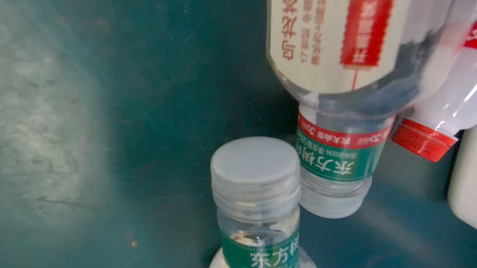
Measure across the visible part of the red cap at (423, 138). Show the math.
Real span ≈ 1.8 cm
Edges: (417, 153), (429, 128)
Apparent span = sqrt((429 - 417)^2 + (153 - 128)^2) = 28 px
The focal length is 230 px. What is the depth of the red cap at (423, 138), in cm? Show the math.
Depth = focal length * real span / apparent span = 230 * 1.8 / 28 = 14.8 cm
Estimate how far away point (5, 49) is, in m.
0.082
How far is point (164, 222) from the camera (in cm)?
13.5
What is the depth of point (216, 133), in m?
0.124
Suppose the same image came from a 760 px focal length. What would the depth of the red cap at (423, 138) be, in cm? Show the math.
Depth = focal length * real span / apparent span = 760 * 1.8 / 28 = 48.9 cm
